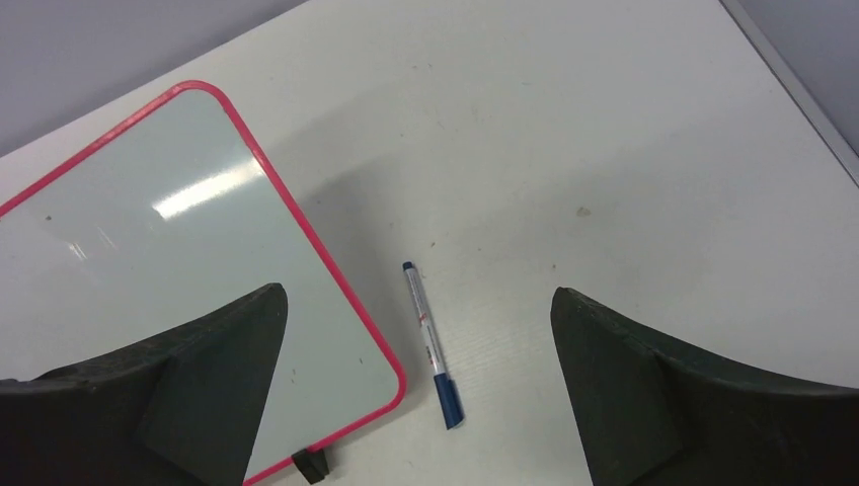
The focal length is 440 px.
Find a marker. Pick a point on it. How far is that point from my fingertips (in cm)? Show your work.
Where the fingertips would meet: at (417, 296), depth ≈ 14.9 cm
Marker: at (452, 409), depth ≈ 34.0 cm
Forward = object depth - fingertip depth = 34.0 - 14.9 = 19.1 cm
Right of the fingertips ≈ 2.3 cm
Down from the fingertips ≈ 11.1 cm
Straight-line distance = sqrt(forward^2 + right^2 + down^2) = sqrt(19.1^2 + 2.3^2 + 11.1^2) = 22.2 cm
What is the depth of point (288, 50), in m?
0.520
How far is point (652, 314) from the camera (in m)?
0.328
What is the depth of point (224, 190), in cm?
30.8
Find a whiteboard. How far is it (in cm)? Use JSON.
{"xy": [159, 225], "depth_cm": 31.3}
